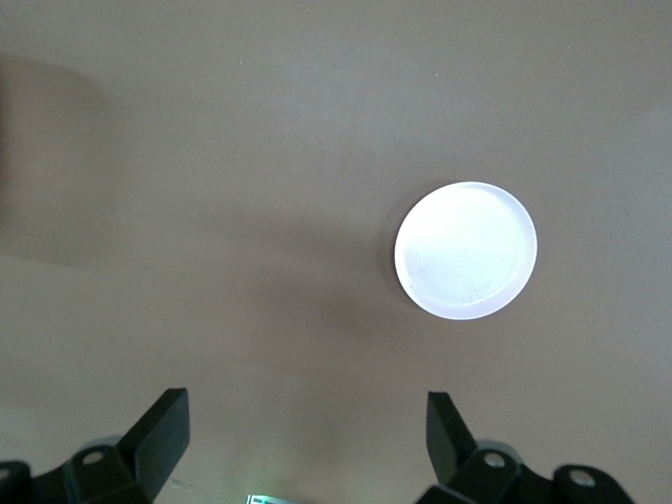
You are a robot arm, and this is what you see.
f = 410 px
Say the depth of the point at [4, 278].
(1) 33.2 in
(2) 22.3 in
(2) 22.3 in
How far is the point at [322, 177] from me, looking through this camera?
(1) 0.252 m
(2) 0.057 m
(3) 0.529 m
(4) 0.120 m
(3) 0.529 m
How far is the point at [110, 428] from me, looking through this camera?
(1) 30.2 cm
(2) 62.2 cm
(2) 62.2 cm
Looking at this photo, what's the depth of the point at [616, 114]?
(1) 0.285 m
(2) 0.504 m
(2) 0.504 m
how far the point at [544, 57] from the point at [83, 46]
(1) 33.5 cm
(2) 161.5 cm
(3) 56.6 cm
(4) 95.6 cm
(3) 56.6 cm
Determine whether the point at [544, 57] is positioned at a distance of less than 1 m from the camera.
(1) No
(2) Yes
(2) Yes
